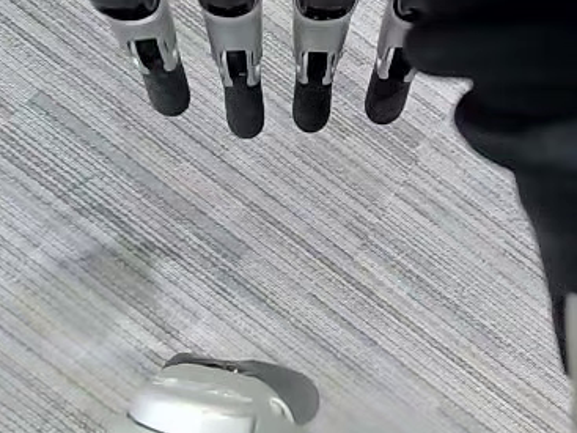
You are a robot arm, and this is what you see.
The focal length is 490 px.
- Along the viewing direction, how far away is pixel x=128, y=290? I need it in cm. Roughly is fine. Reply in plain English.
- The distance from the camera to pixel x=128, y=290 is 53cm.
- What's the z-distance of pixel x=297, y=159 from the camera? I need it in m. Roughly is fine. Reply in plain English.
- From the viewpoint of this photo, pixel x=297, y=159 is 0.60m away.
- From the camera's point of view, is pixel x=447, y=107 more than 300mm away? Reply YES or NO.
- YES.
